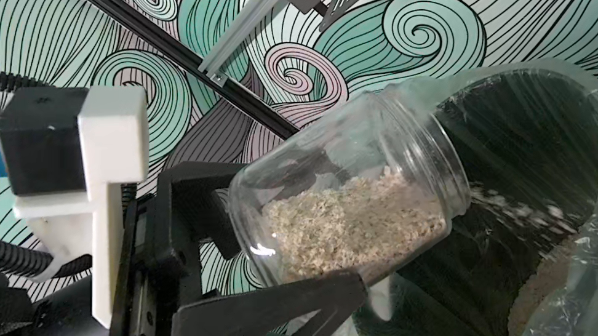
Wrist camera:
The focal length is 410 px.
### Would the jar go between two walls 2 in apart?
nope

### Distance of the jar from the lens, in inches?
roughly 7.7 in

